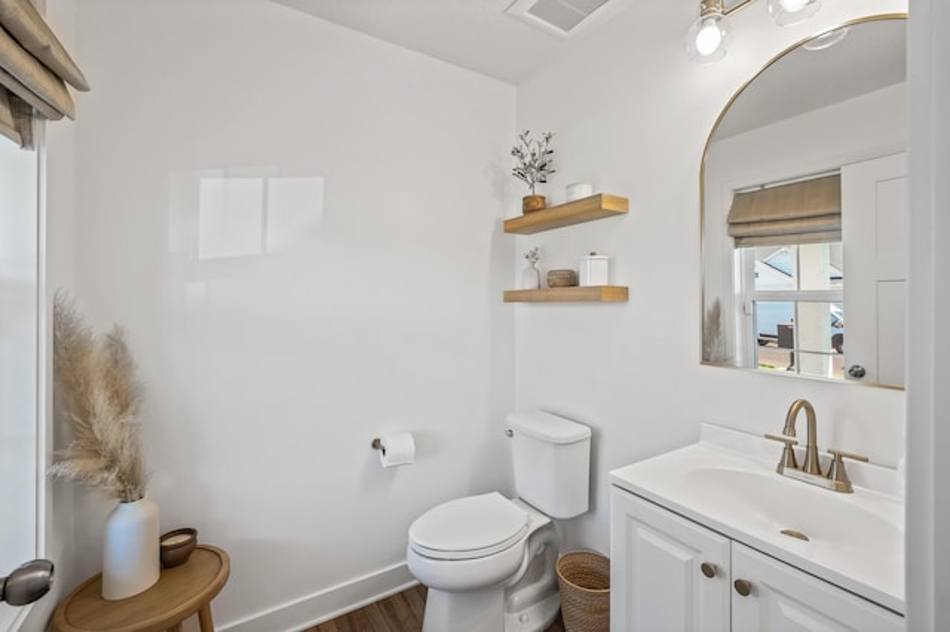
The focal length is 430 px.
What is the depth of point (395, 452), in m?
1.858
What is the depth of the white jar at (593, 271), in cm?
179.7
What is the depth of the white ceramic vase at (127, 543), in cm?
124.6
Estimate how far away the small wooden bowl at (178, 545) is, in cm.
136.6
